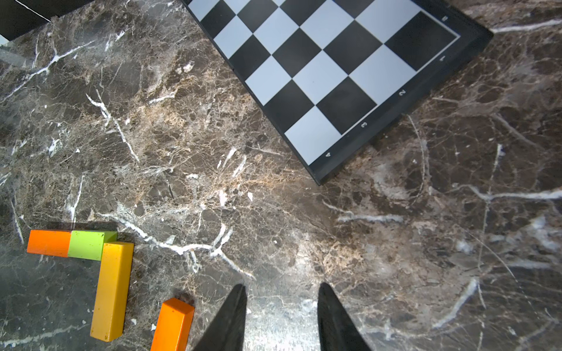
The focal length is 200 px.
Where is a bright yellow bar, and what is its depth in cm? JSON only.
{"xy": [108, 321], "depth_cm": 20.5}
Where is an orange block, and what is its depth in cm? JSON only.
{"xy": [176, 312], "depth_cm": 18.4}
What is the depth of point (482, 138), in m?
0.14
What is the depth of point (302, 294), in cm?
16.6
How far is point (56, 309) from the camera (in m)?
0.25
